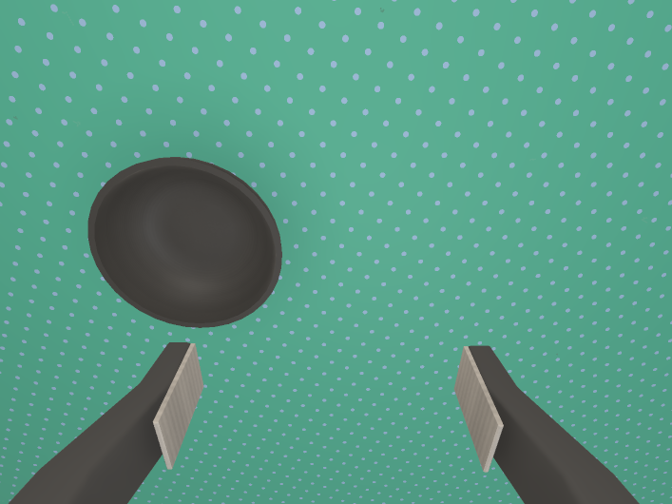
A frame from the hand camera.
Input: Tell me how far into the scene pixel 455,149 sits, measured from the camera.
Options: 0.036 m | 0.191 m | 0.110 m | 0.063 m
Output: 0.191 m
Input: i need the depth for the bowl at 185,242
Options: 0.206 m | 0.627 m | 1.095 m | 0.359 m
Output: 0.206 m
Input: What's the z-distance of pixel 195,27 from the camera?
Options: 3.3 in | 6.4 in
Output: 6.4 in
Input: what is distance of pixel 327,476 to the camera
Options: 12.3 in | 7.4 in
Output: 12.3 in
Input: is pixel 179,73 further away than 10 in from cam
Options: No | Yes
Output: No
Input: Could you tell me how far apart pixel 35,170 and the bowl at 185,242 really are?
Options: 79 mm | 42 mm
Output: 79 mm
